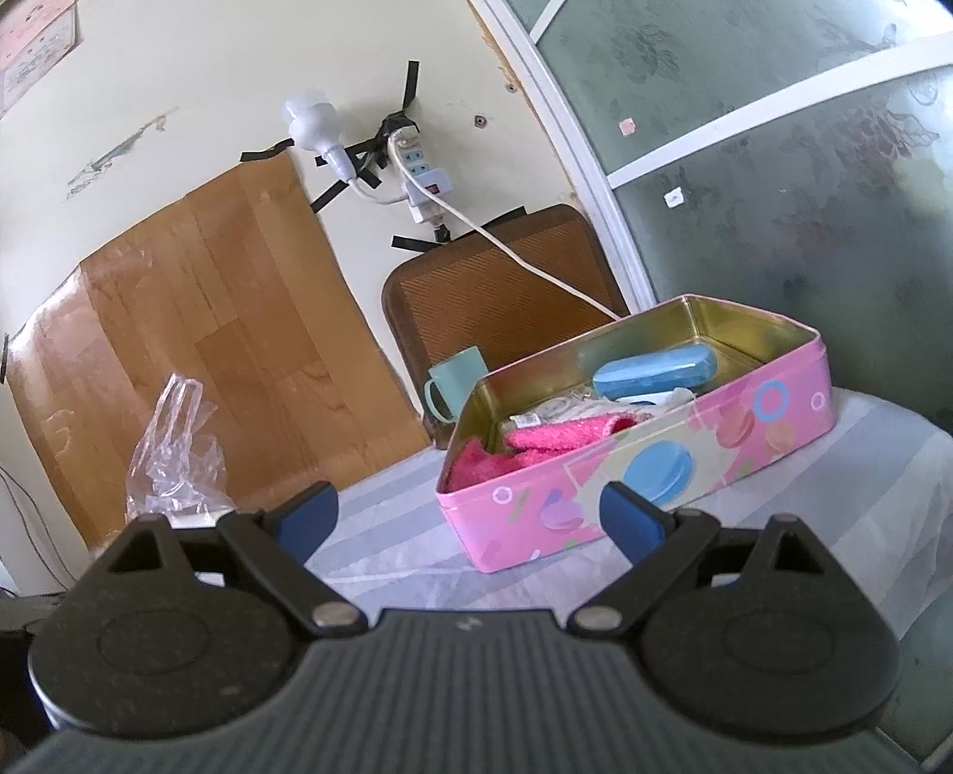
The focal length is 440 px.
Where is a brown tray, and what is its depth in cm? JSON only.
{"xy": [458, 296], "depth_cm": 68.1}
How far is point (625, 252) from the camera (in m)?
0.687
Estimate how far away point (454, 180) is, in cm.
68.4
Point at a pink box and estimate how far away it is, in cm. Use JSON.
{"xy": [766, 404], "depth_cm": 24.2}
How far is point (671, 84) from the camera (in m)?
0.393
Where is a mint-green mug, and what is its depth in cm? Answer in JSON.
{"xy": [454, 377], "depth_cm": 64.1}
